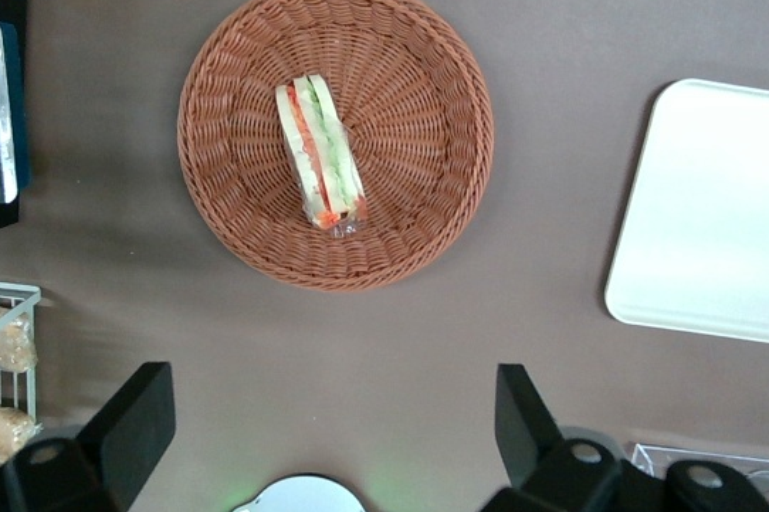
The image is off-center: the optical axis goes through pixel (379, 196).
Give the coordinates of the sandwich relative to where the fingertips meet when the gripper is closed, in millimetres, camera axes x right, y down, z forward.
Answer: (-39, -88, 311)
